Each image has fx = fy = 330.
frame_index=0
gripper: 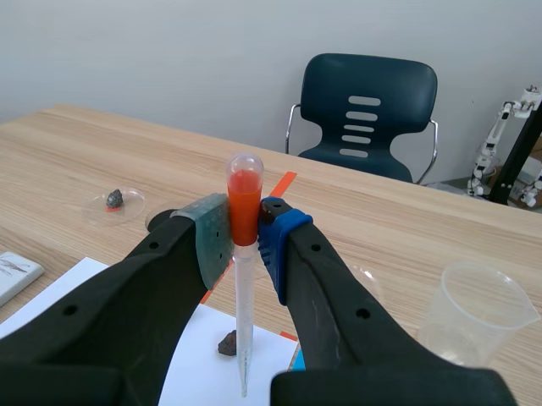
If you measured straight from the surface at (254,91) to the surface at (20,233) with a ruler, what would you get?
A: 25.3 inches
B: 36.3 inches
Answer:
B: 36.3 inches
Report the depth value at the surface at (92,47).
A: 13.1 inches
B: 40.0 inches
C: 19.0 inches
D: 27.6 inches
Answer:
B: 40.0 inches
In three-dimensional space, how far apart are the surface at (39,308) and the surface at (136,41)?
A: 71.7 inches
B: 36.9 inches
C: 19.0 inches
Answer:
B: 36.9 inches
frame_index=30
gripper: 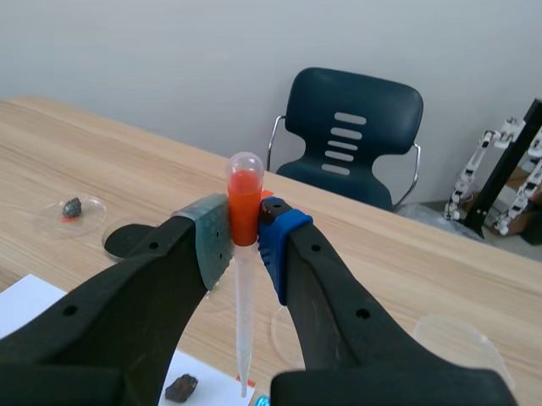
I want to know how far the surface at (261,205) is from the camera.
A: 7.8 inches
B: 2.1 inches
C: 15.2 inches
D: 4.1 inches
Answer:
D: 4.1 inches
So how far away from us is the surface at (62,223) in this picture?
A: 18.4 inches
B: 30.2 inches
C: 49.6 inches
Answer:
A: 18.4 inches
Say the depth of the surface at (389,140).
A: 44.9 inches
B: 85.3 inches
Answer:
A: 44.9 inches
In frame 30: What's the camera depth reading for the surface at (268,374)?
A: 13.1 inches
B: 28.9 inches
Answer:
A: 13.1 inches
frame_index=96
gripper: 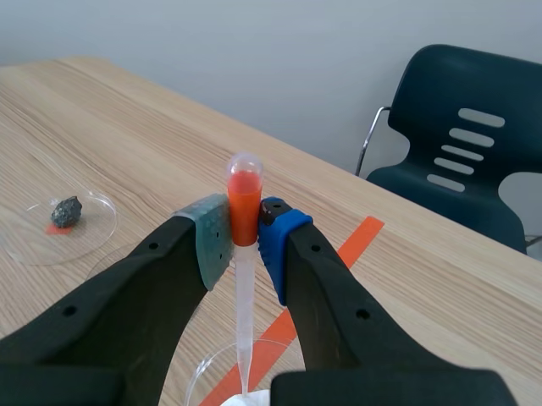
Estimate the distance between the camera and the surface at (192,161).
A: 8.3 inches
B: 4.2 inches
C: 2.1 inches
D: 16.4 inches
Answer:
D: 16.4 inches
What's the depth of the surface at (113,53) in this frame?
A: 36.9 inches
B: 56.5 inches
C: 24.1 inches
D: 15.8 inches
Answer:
A: 36.9 inches
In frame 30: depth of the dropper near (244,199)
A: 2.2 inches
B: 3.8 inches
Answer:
B: 3.8 inches
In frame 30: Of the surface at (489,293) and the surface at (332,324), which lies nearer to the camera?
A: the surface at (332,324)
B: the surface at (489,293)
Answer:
A: the surface at (332,324)
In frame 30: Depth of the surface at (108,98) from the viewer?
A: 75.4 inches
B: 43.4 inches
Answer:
B: 43.4 inches
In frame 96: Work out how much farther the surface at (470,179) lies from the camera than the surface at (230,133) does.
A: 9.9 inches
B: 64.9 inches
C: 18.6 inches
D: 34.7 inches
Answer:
C: 18.6 inches
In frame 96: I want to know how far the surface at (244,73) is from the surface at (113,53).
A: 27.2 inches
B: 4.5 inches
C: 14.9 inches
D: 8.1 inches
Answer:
C: 14.9 inches
